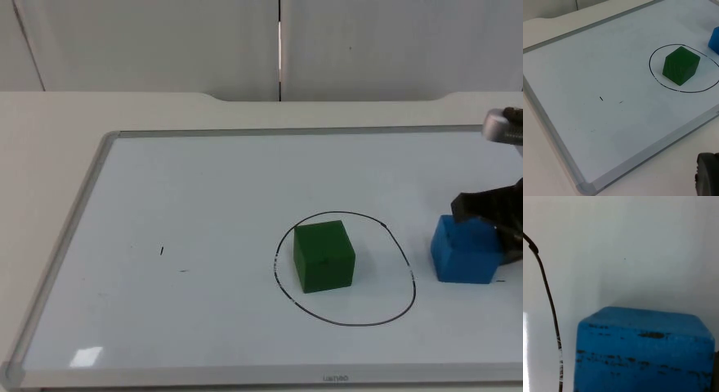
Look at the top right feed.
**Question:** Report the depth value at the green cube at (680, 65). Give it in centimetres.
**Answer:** 48.6cm

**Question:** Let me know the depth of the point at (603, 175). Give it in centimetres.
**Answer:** 39.3cm

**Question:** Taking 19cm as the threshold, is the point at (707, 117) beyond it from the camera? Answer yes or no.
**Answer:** Yes

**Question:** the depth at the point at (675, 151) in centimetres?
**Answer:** 42.3cm

